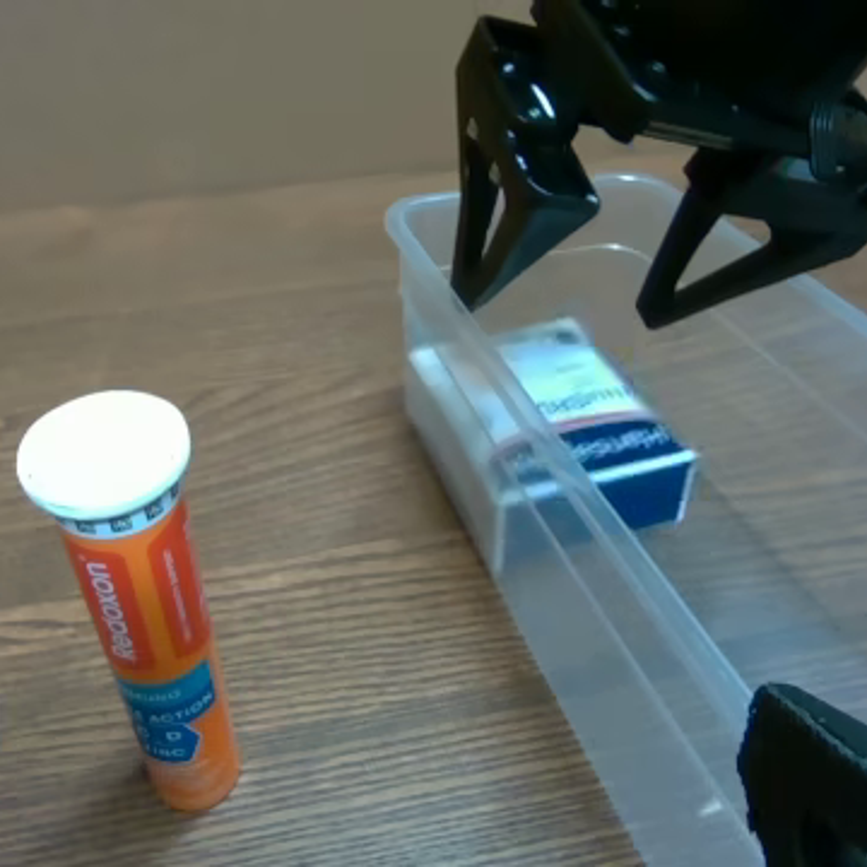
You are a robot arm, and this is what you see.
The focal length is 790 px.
The white cap located at column 104, row 453 stays put; if you carried the small blue-and-white carton located at column 593, row 422 there, would you move it right or left across the image?
A) right
B) left
B
Do you think the white cap located at column 104, row 453 is narrow enough for the gripper fingers if they open to 2.9 inches?
A) Yes
B) No
A
With respect to the camera, is the small blue-and-white carton located at column 593, row 422 moved farther or closer when it's brought to the white cap located at column 104, row 453?
A) farther
B) closer
B
